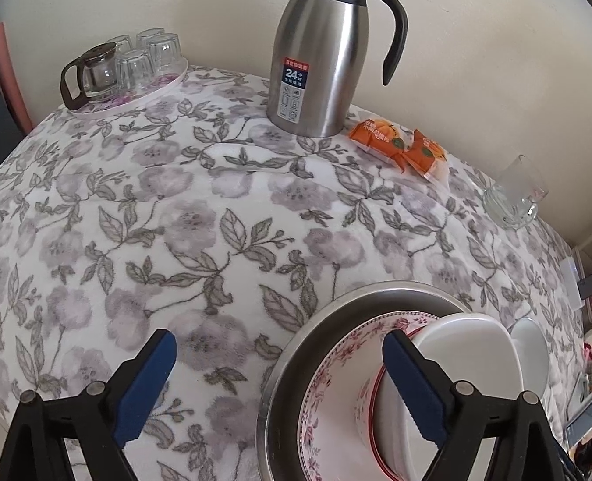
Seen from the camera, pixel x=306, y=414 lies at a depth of 15.7 cm.
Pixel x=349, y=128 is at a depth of 41.6 cm.
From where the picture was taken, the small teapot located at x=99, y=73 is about 33.8 cm away.
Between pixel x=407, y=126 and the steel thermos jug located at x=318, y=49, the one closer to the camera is the steel thermos jug located at x=318, y=49.
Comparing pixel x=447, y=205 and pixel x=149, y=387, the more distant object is pixel x=447, y=205.
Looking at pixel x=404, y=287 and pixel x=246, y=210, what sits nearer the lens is pixel x=404, y=287.
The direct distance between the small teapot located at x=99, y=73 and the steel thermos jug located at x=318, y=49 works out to 41.6 cm.
